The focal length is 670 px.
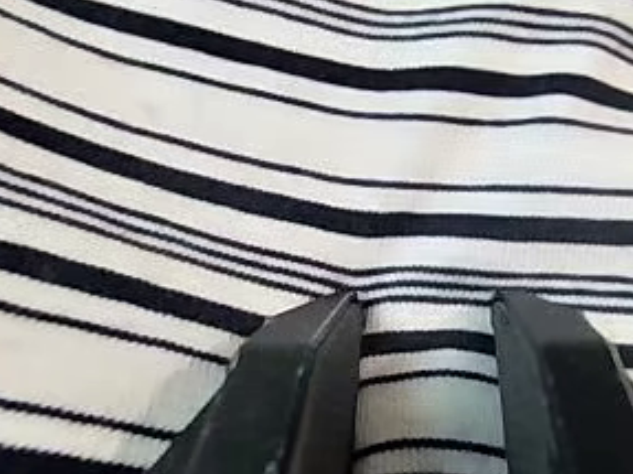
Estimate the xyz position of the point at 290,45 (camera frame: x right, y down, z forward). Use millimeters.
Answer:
(-4, -33, 121)

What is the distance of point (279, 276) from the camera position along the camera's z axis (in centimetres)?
10.4

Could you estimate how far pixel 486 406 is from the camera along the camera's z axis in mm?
98

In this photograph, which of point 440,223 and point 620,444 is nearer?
point 620,444

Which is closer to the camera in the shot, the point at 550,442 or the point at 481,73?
the point at 550,442

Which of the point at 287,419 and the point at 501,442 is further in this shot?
the point at 501,442

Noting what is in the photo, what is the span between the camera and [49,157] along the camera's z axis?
10.3 cm

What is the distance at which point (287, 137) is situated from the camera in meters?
0.11

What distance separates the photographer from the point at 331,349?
0.270 feet

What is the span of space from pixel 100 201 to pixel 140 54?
28mm

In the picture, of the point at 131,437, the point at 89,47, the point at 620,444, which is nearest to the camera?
the point at 620,444

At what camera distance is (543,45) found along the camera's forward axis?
12.5 centimetres

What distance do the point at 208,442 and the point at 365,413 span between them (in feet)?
0.11

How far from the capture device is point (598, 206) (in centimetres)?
11.2

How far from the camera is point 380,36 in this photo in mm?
125

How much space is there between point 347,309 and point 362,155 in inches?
1.19

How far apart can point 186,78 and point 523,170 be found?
5.8 centimetres

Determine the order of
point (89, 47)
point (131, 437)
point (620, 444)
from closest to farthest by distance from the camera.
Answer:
point (620, 444) → point (131, 437) → point (89, 47)

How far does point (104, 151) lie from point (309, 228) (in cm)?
3.2

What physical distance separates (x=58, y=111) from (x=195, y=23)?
0.090ft

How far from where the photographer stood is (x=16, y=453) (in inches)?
3.30

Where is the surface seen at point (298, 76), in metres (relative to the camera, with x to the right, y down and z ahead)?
(-0.003, -0.028, 0.119)

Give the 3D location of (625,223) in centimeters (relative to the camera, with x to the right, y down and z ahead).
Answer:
(5.4, -0.2, 11.0)
